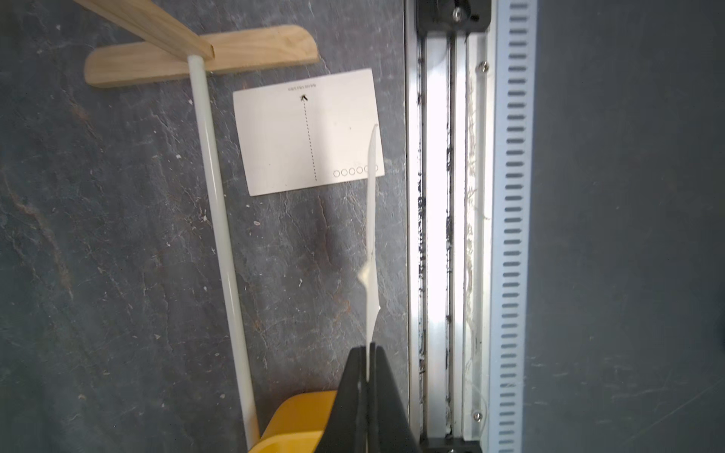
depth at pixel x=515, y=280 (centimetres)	27.0
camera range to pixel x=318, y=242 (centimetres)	26.6
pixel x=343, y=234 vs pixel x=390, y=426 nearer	pixel x=390, y=426
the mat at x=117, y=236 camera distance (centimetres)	26.6
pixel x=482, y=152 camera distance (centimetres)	25.8
